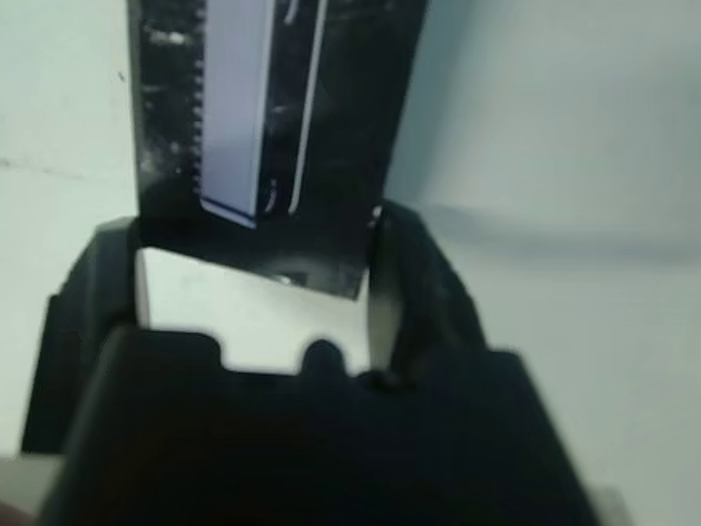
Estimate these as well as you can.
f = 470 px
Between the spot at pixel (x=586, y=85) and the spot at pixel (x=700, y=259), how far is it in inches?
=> 2.2
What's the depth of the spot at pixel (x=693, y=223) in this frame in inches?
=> 5.0
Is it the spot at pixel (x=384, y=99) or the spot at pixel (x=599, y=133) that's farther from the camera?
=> spot at pixel (x=599, y=133)
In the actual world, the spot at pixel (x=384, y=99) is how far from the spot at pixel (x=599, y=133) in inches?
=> 2.3
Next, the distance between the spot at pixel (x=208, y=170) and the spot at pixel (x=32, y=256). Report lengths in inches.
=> 3.9
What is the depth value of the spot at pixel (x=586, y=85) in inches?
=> 4.4
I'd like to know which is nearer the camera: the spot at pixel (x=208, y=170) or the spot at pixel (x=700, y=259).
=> spot at pixel (x=208, y=170)
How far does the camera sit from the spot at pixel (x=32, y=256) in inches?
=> 5.9
